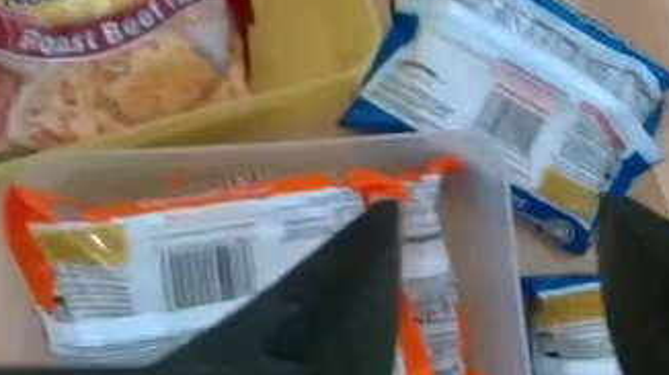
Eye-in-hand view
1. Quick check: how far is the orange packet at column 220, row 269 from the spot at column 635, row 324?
The distance is about 16.8 centimeters.
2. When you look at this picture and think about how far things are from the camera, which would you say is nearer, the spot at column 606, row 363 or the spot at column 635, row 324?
The spot at column 635, row 324 is in front.
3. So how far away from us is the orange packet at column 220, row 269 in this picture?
23.5 centimeters from the camera.
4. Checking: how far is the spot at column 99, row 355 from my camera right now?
The camera is 23.9 centimeters from the spot at column 99, row 355.
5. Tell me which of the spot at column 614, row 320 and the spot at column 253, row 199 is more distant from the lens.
The more distant is the spot at column 253, row 199.
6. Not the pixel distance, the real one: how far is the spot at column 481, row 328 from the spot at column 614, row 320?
approx 22.5 centimeters
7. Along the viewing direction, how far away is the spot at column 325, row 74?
It's 32.1 centimeters away.
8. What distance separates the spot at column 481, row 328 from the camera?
About 31.3 centimeters from the camera.
